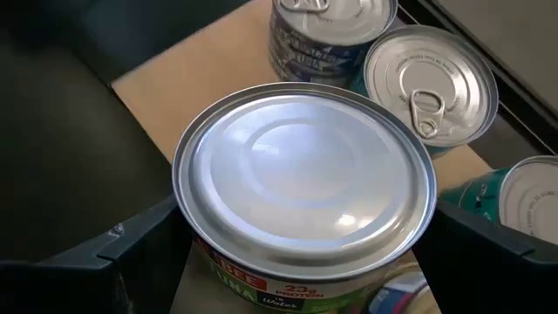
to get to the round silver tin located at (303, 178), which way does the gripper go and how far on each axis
Looks like 2 mm left, 17 mm up and 13 mm back.
